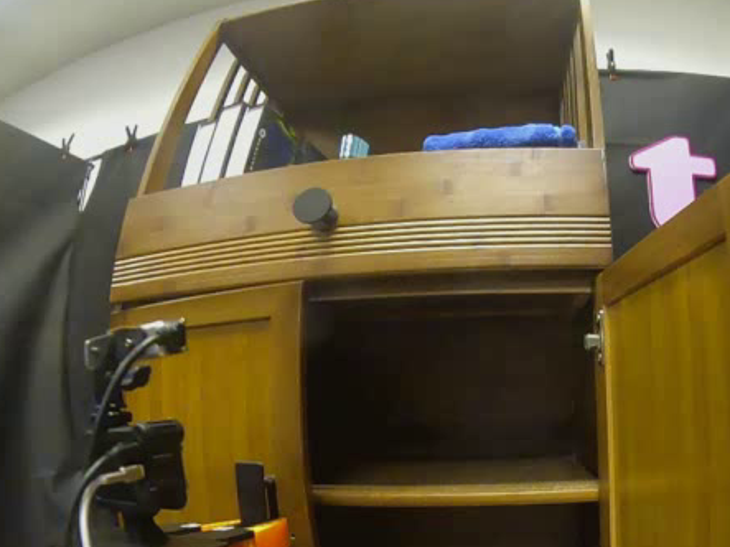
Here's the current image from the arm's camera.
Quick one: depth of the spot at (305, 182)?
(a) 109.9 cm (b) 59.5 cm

(b) 59.5 cm

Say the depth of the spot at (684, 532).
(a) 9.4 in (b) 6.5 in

(a) 9.4 in

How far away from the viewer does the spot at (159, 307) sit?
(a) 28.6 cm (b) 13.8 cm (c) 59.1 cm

(c) 59.1 cm

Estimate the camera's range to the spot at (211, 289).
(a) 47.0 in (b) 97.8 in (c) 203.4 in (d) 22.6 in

(d) 22.6 in

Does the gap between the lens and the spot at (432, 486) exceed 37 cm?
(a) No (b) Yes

(b) Yes

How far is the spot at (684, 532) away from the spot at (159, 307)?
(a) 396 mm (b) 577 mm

(b) 577 mm

